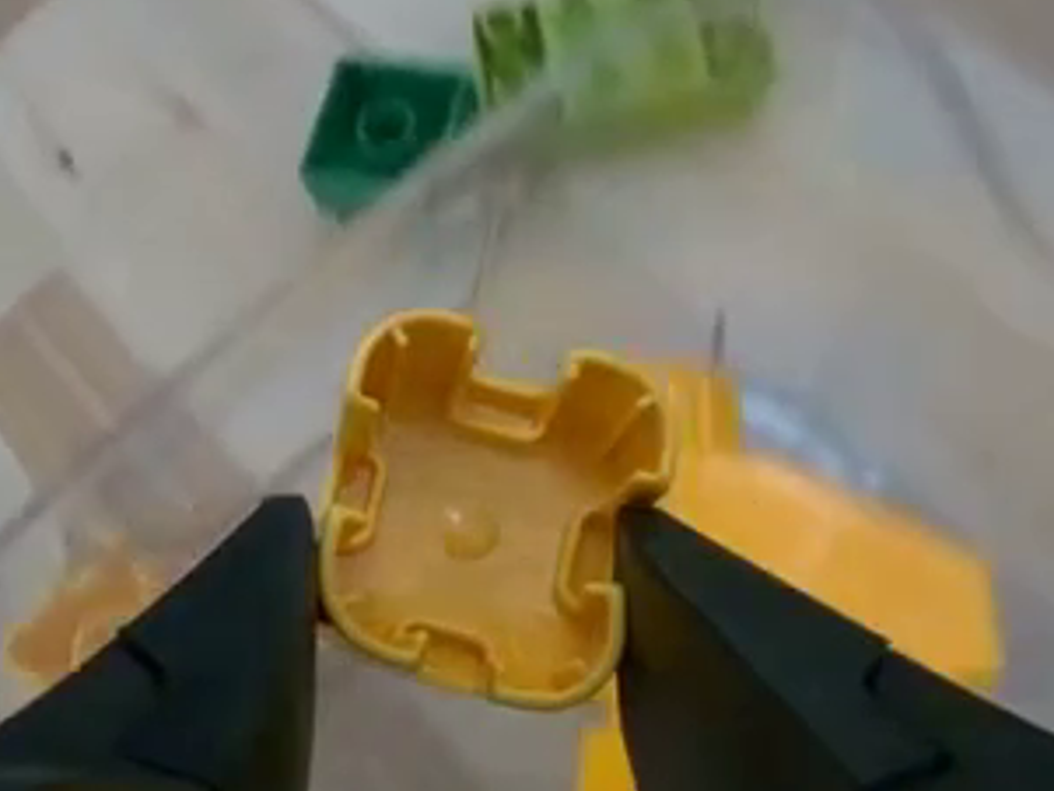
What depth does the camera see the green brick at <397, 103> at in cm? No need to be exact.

26 cm

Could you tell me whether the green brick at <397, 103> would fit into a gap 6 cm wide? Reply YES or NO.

YES

